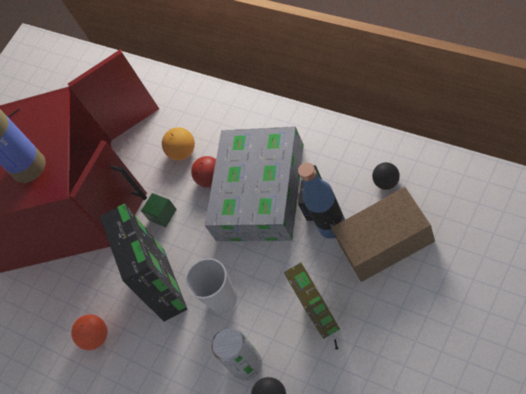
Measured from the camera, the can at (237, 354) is 1.64 metres away.
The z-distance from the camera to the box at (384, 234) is 1.73 metres.
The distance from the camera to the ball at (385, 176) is 1.82 metres.
